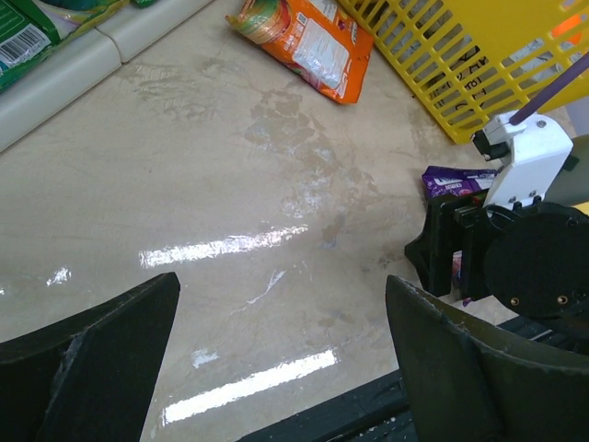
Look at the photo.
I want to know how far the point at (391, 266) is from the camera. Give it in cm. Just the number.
39.4

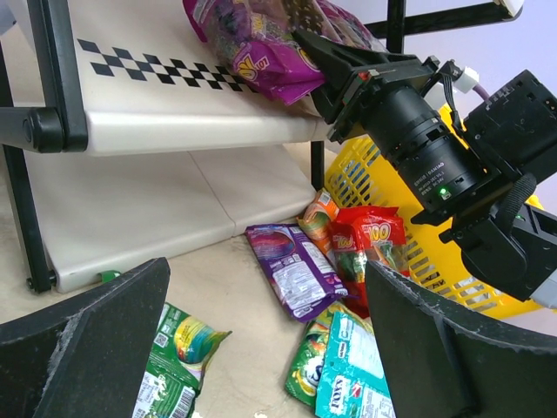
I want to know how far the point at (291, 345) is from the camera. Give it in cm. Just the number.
45.7

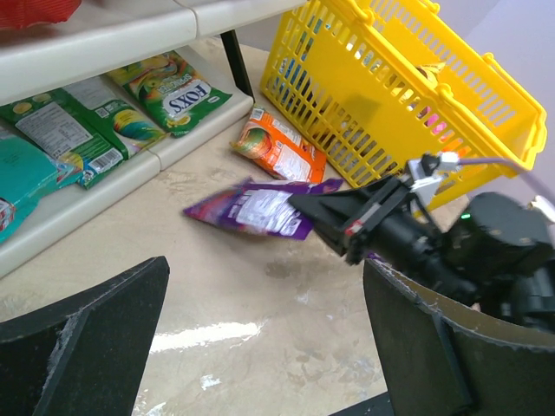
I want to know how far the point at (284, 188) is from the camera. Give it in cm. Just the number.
41.8

